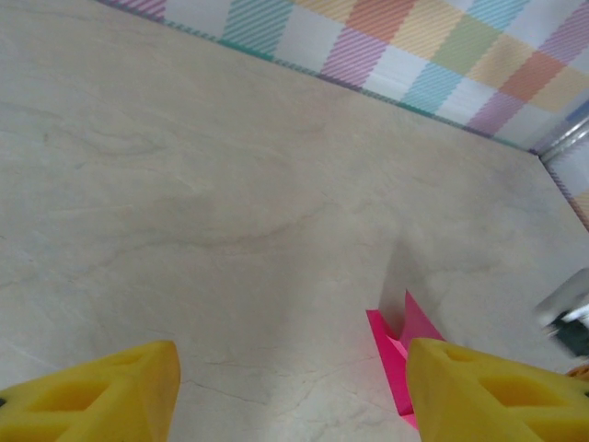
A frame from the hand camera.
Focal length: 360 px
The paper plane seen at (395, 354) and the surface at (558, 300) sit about 7.0 inches from each other.
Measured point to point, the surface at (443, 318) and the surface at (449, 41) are 18.7 inches apart.
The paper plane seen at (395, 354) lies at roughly 13.6 inches from the camera.
